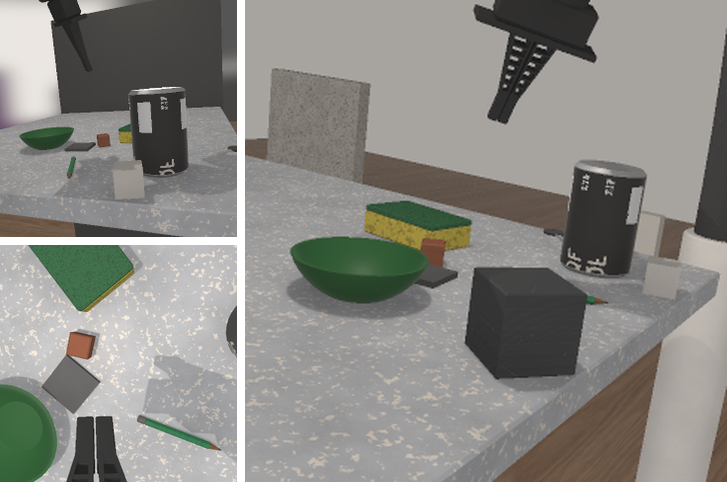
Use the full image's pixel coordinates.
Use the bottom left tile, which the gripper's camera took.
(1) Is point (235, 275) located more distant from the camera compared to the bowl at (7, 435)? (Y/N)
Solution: N
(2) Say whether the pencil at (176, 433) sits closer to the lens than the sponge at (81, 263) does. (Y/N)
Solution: N
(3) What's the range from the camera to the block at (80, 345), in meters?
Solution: about 0.27 meters
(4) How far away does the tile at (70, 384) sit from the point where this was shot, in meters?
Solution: about 0.29 meters
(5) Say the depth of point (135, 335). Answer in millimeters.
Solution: about 284 millimeters
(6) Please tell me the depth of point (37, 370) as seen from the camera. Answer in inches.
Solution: about 12 inches
